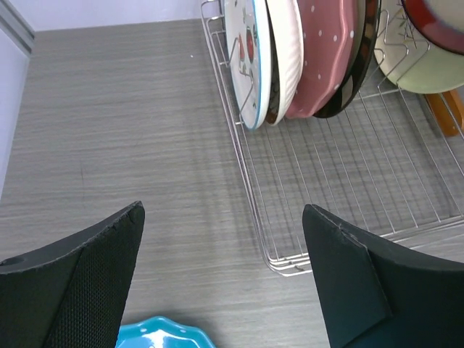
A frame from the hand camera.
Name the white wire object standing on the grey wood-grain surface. A dish rack
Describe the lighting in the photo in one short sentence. The scene is lit evenly and softly, with no harsh shadows.
Give the distance from the end effector fingertips to the standing plates near (x=290, y=51). Measure in cm. A rough figure will do. 18 cm
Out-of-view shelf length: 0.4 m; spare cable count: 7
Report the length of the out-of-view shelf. The out-of-view shelf is 0.4 m long.
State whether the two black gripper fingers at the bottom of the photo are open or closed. The gripper fingers are open, with a wide gap between them.
